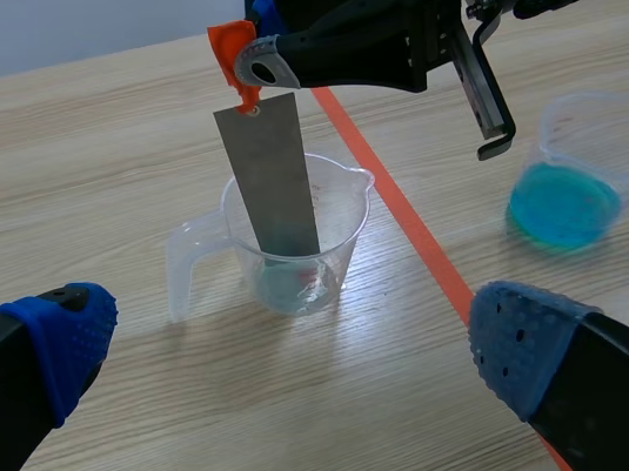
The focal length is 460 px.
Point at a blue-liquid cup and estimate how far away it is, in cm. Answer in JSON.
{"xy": [570, 190], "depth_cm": 32.5}
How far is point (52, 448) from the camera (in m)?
0.303
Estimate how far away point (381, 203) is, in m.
0.405
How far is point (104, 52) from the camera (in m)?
1.004
